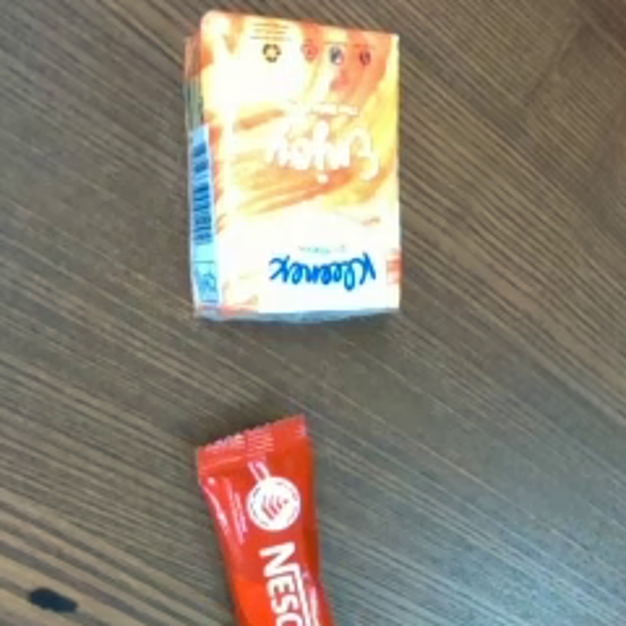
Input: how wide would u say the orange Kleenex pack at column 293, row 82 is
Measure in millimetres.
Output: 54 millimetres
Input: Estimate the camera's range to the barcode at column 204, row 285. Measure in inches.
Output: 8.7 inches
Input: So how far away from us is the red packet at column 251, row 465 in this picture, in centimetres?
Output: 23.9 centimetres
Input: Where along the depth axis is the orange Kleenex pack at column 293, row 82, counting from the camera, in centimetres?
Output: 21.2 centimetres
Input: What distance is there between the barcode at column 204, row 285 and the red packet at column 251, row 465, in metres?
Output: 0.052 metres
